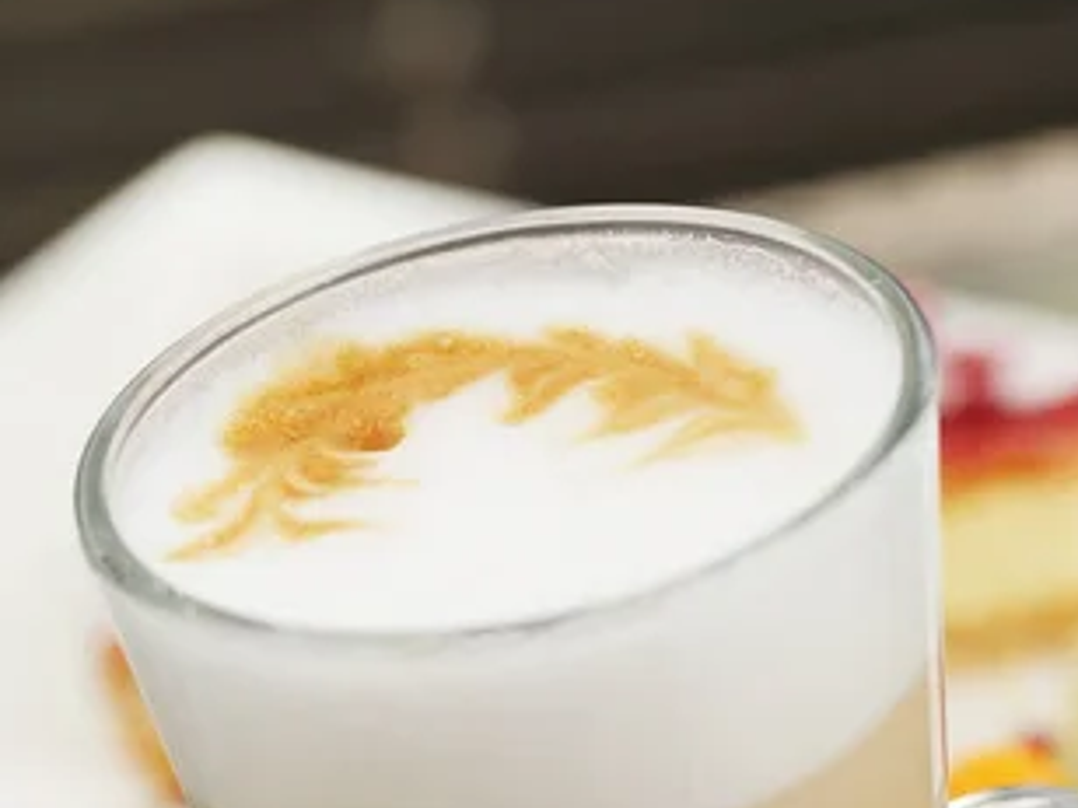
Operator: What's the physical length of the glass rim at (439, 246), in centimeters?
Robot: 8.0 cm end to end.
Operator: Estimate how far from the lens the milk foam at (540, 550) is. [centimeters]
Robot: About 44.9 cm from the camera.
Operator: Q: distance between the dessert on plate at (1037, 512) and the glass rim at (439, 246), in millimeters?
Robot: I get 265 mm.
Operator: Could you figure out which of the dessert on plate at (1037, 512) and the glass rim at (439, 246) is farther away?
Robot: The dessert on plate, it's more distant.
